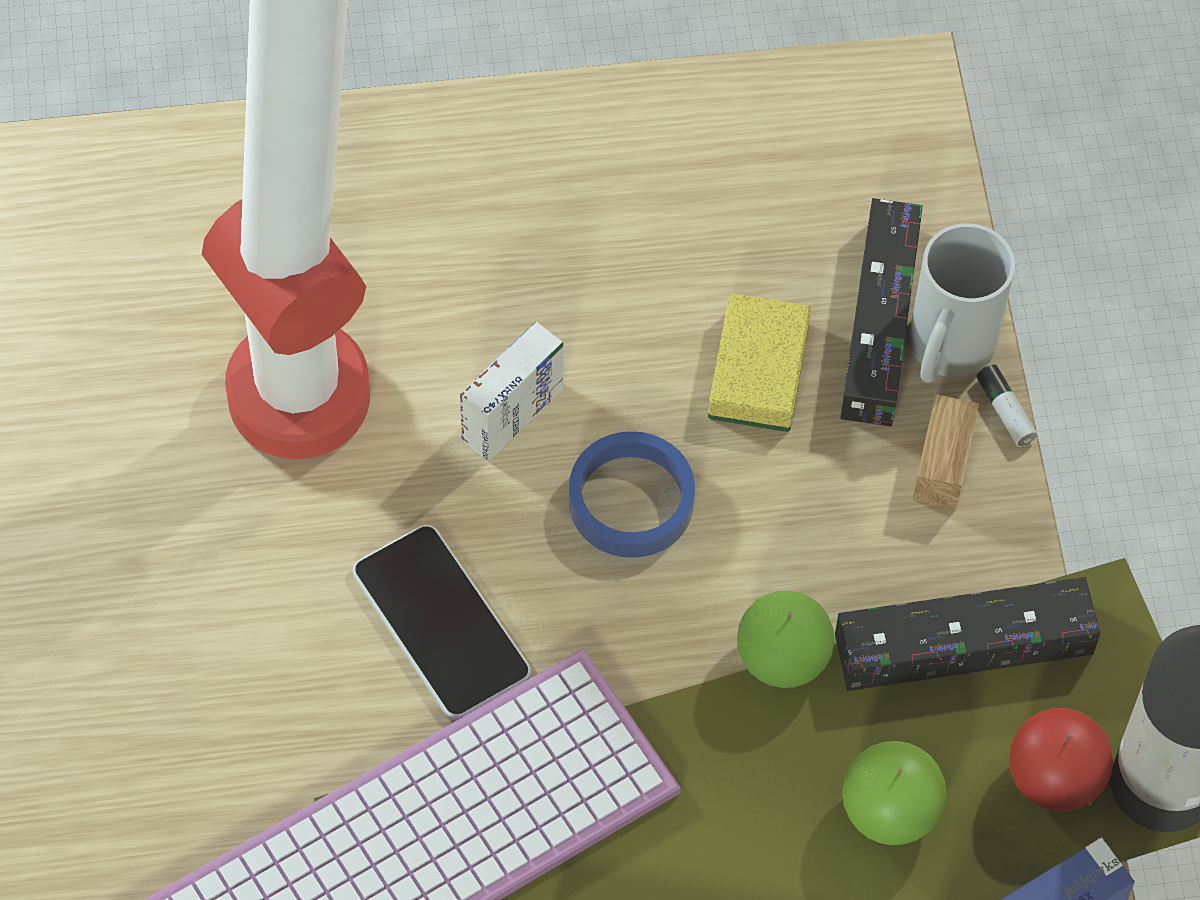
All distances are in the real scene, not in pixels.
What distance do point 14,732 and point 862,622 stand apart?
619 mm

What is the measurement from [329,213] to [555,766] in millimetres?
428

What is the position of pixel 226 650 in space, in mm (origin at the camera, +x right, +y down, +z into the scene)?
(-274, 147, 2564)

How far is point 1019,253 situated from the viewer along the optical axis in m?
3.61

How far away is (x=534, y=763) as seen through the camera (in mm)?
2506

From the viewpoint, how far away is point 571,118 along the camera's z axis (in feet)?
9.15

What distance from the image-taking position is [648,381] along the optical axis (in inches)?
105.36

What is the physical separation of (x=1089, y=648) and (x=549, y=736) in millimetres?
401

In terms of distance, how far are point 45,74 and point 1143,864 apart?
140.8 cm

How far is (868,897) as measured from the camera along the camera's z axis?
8.138ft

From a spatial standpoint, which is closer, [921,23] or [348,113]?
[348,113]

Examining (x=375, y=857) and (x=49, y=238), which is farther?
(x=49, y=238)

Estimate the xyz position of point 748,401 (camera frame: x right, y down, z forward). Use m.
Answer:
(0.112, -0.037, 2.636)

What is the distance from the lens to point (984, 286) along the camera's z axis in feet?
8.77

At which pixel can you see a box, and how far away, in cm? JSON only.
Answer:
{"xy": [512, 391], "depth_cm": 258.6}

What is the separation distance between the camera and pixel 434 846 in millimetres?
2475

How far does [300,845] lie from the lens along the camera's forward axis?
2.47 meters

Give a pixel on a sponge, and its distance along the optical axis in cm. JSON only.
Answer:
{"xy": [759, 362], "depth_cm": 265.2}

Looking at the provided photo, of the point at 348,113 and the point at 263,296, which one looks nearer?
the point at 263,296
